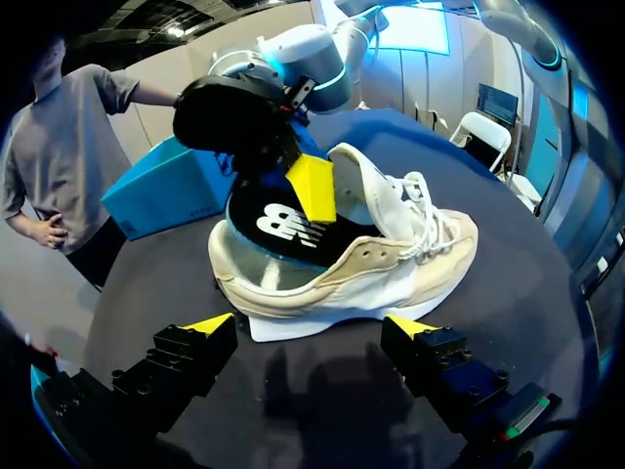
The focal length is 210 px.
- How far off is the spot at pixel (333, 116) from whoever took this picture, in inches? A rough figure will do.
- 30 in
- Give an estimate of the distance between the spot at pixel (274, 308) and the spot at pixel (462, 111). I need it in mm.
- 2771 mm
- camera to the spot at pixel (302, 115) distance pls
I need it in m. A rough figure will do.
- 0.16 m
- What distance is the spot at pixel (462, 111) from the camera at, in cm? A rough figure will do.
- 157 cm
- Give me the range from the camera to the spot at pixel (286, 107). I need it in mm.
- 139 mm
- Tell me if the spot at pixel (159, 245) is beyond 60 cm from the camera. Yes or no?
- no
